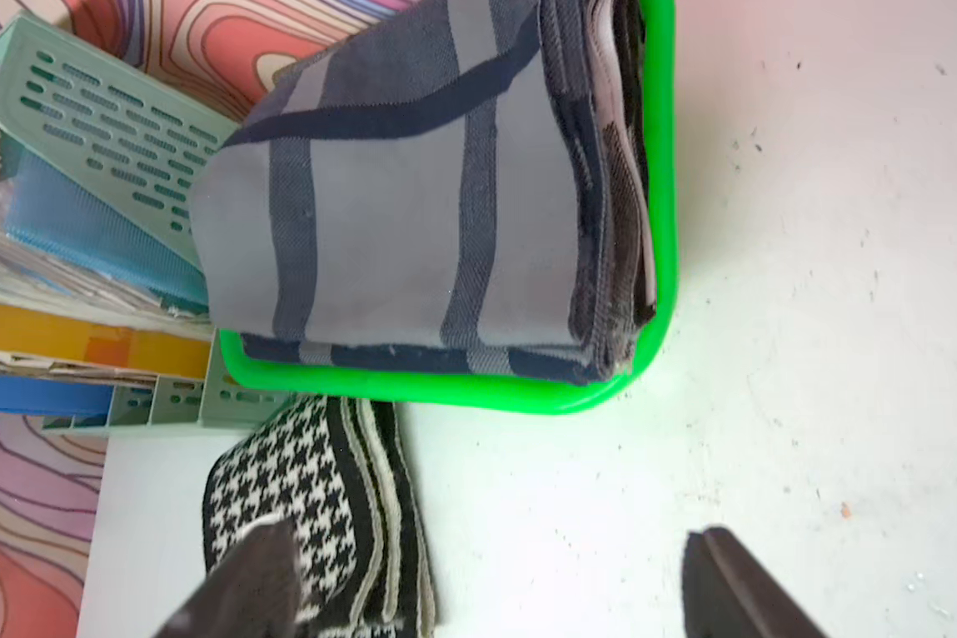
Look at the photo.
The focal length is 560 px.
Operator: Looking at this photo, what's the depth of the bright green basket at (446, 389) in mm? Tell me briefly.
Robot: Maybe 322 millimeters.
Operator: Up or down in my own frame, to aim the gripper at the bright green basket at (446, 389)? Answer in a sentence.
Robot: You'd move down.
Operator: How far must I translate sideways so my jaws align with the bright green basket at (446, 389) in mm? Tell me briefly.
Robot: Just about 34 millimeters to the left.
